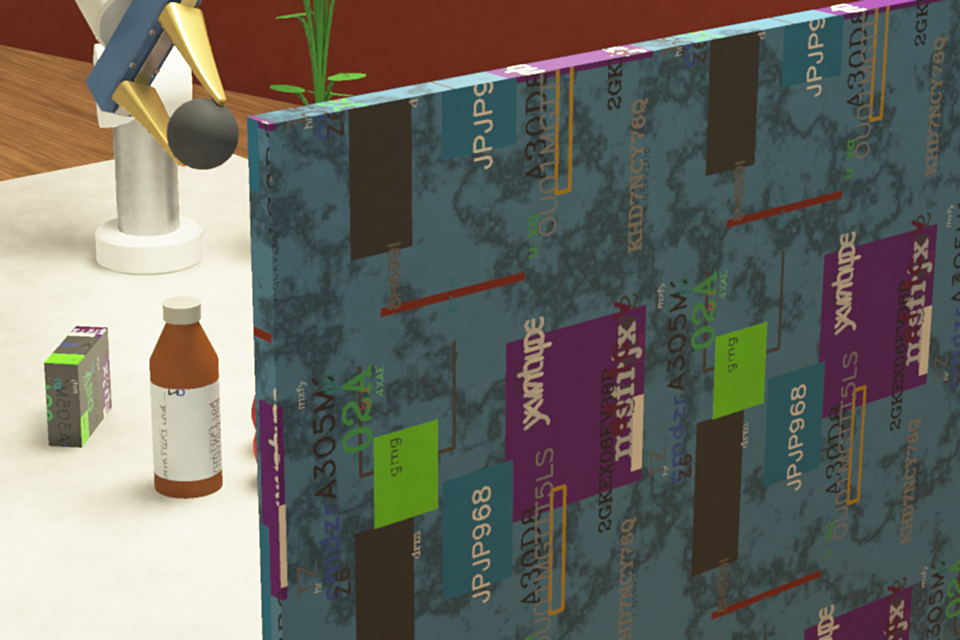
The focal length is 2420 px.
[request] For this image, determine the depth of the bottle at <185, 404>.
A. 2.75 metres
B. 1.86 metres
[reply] B
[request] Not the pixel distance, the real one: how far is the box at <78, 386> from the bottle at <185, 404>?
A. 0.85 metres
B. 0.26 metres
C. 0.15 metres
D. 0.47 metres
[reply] C
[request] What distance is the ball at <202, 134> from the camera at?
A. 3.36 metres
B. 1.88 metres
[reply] B
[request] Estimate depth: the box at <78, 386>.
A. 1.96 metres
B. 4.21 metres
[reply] A
